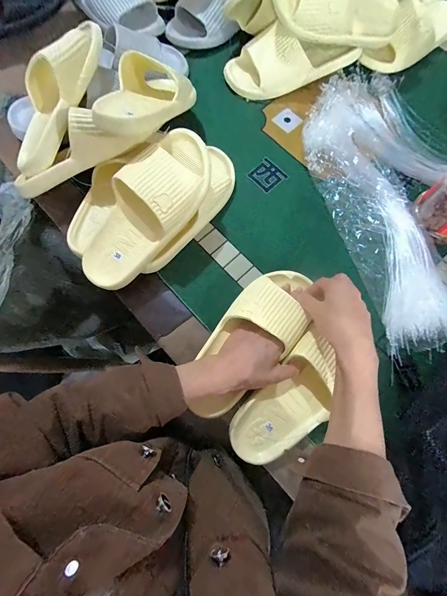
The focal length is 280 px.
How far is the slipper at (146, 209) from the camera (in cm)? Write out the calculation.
Edge pixels: (202, 140), (83, 272)
Actual size parallel to the image plane ≈ 24.8 cm
Size in pixels = √((202 − 83)² + (272 − 140)²) = 178 px
Depth = focal length × actual size ÷ size in pixels = 280 × 24.8 ÷ 178 = 39.0 cm
